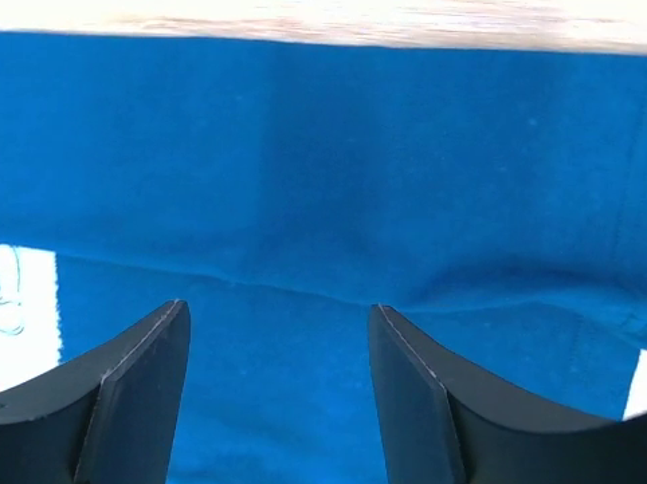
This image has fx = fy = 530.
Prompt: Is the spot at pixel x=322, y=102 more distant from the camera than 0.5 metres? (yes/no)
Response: no

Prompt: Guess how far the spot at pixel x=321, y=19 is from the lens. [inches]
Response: ~8.7 inches

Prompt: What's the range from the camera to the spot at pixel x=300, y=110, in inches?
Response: ~8.9 inches

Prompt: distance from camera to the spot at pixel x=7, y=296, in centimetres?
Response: ~25.9 centimetres

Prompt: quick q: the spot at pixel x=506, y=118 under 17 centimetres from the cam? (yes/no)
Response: no

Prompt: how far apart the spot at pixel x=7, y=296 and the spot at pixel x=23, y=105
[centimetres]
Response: ~9.8 centimetres

